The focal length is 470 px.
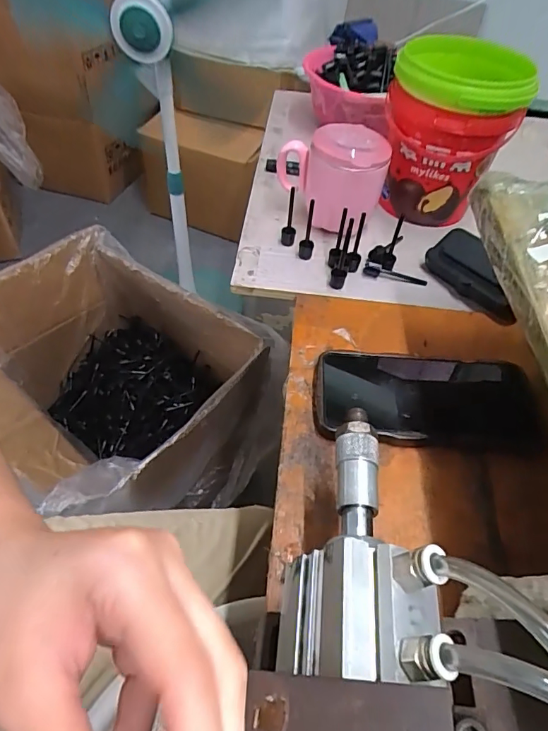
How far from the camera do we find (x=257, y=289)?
44.7cm

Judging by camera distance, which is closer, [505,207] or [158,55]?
[505,207]

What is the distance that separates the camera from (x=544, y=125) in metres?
0.71

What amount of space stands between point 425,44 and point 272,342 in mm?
449

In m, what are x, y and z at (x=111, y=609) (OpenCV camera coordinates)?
(-0.049, 0.075, 0.144)

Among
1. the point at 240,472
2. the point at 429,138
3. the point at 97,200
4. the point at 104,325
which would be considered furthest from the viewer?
the point at 97,200

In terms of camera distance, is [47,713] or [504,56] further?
[504,56]

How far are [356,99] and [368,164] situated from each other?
0.20 m

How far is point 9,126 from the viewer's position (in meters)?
1.36

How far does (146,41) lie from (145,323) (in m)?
0.54

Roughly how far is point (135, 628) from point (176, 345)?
902 mm

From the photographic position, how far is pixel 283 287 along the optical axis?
0.44m

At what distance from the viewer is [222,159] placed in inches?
56.41

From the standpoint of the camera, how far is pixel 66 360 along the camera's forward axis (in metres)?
1.05

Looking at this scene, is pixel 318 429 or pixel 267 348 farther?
pixel 267 348

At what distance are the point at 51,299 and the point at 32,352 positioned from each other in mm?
181

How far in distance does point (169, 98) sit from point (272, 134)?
1.467 feet

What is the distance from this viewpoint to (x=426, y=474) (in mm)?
327

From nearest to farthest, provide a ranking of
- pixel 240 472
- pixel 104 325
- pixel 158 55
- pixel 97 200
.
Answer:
1. pixel 240 472
2. pixel 158 55
3. pixel 104 325
4. pixel 97 200

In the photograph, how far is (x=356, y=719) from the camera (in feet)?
0.51

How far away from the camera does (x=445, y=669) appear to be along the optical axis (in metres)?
0.16

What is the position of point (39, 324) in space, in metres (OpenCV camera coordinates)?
(-0.455, -0.080, 0.906)

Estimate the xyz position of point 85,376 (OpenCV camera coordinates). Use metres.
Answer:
(-0.415, 0.023, 1.032)
